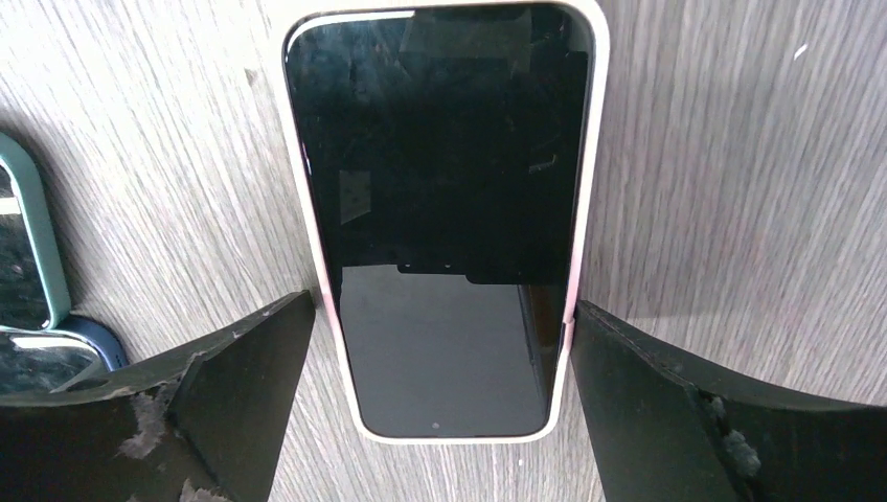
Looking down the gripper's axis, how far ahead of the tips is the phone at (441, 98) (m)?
0.015 m.
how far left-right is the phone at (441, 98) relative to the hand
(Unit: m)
0.002 m right.
